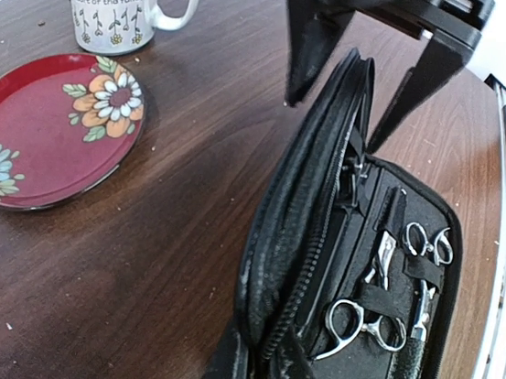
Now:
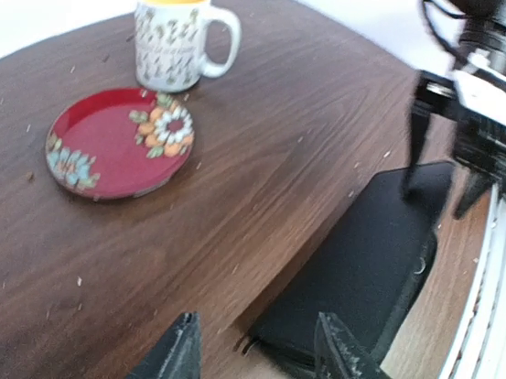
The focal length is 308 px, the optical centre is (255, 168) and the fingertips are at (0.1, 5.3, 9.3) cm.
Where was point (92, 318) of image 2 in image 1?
[32, 374]
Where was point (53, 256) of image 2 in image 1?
out of view
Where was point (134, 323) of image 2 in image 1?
[84, 378]
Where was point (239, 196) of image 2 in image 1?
[210, 186]
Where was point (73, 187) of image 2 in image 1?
out of view
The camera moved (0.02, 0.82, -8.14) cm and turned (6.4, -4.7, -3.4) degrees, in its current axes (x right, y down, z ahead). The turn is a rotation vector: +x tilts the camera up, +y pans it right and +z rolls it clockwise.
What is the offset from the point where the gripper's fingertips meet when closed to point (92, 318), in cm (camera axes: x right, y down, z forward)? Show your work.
Match in image 1: (32, 374)
Lens distortion: too large to triangulate
Depth ≈ 19.3 cm
Right of the camera ≈ -12.3 cm
Down from the camera ≈ 11.4 cm
Offset = (right, down, depth) − fingertips = (-12.3, 11.4, 19.3) − (0.1, 5.3, 9.3) = (-12.4, 6.1, 10.0) cm
If I closed now, would that point be between the fingertips? no
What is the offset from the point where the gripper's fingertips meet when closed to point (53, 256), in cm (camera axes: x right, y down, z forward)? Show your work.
Match in image 1: out of view, so can't triangulate
Depth ≈ 21.4 cm
Right of the camera ≈ -17.0 cm
Down from the camera ≈ 7.4 cm
Offset = (right, down, depth) − fingertips = (-17.0, 7.4, 21.4) − (0.1, 5.3, 9.3) = (-17.1, 2.1, 12.1) cm
If I closed now, would that point be between the fingertips? no
